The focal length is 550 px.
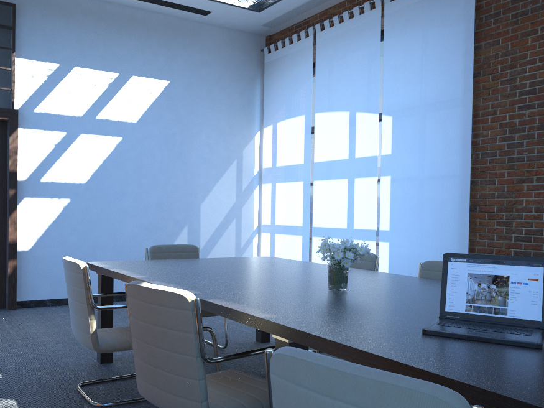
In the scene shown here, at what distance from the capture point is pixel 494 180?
531 cm

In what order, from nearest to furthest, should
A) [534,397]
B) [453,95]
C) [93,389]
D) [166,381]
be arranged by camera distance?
1. [534,397]
2. [166,381]
3. [93,389]
4. [453,95]

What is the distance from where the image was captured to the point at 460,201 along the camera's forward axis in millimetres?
5529

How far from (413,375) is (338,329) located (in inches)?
19.9

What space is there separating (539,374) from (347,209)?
5419 mm

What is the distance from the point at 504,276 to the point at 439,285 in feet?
4.27

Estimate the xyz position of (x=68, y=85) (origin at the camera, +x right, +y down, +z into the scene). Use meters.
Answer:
(-2.61, -1.52, 7.06)

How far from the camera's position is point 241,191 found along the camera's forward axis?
8.48 m

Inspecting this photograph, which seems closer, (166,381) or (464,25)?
(166,381)

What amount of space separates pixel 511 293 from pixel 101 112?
626cm

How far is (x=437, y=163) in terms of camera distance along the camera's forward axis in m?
5.77

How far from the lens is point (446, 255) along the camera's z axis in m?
2.27

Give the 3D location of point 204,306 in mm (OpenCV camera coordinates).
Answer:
(-326, 497, 2653)

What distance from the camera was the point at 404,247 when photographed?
6.11 meters

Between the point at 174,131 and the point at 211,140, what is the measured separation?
0.59 meters

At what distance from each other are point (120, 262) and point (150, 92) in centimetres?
381

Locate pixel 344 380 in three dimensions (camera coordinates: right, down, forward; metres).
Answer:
(0.15, 0.37, 1.14)

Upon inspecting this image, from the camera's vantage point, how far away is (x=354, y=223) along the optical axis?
6.80 m

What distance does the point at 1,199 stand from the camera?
6.65 m

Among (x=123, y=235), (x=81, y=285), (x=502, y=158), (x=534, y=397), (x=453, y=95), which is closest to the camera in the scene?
(x=534, y=397)

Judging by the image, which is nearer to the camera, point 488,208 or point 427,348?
point 427,348

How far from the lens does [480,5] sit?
5507 mm

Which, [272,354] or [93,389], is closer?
[272,354]
